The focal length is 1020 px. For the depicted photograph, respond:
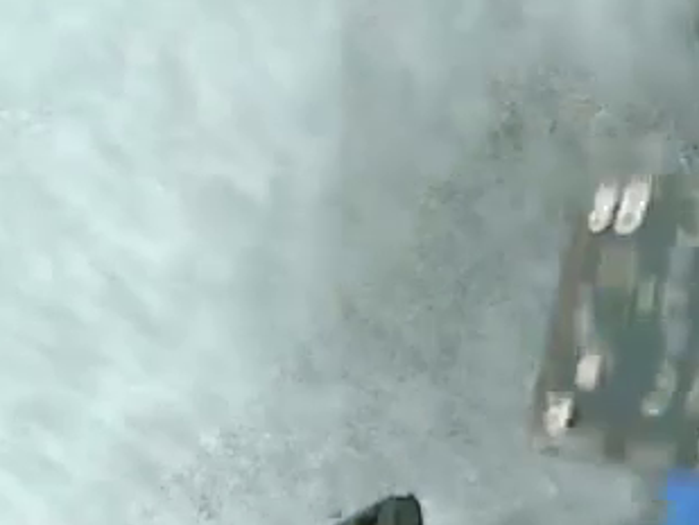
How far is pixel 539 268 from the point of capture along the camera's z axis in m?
0.240

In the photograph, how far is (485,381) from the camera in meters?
0.240

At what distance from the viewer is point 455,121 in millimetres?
256

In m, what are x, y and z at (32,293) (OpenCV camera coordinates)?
(-0.086, 0.009, 0.295)

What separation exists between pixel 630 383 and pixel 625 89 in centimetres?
10.6

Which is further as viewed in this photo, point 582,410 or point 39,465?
point 39,465

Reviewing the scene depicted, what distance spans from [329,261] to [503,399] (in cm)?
5.8

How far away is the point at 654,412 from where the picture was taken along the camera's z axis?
15.1 cm

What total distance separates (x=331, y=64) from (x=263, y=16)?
0.025 m

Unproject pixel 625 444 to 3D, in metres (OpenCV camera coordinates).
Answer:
(0.043, 0.028, 0.155)

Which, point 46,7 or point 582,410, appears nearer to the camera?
point 582,410

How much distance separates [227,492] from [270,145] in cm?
9.0

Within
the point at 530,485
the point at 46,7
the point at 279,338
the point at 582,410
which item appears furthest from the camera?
the point at 46,7

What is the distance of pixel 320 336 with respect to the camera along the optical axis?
259mm

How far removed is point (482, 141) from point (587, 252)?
8.4 cm

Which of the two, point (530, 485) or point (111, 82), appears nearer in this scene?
point (530, 485)

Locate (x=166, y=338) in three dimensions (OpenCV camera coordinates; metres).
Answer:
(-0.048, 0.020, 0.276)

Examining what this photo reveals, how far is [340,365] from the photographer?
0.836 ft

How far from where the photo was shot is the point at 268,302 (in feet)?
0.873

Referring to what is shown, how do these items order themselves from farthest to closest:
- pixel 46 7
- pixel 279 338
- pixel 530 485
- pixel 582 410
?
pixel 46 7 → pixel 279 338 → pixel 530 485 → pixel 582 410

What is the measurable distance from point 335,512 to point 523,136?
10.2 centimetres

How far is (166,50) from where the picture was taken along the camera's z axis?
293 mm

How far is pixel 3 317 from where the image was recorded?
0.973ft
